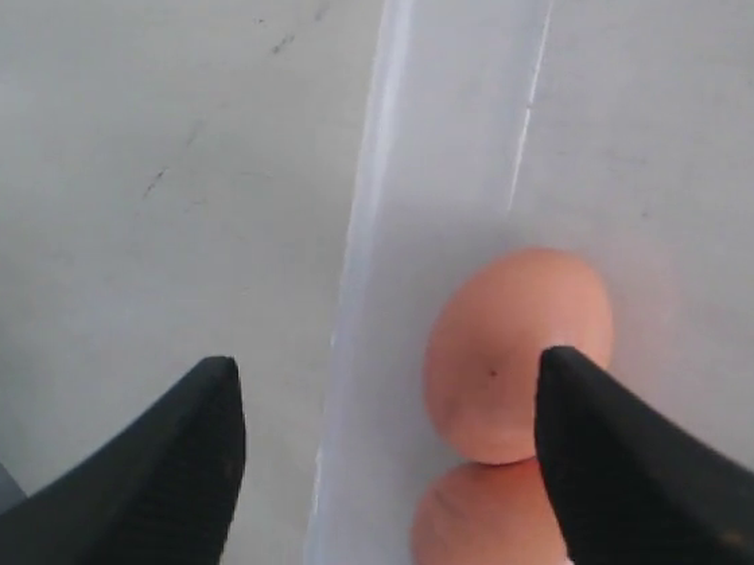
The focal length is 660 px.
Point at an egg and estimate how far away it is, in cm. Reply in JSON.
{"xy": [537, 299], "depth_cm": 15.4}
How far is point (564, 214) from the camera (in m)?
0.187
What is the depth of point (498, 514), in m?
0.160
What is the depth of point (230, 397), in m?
0.111
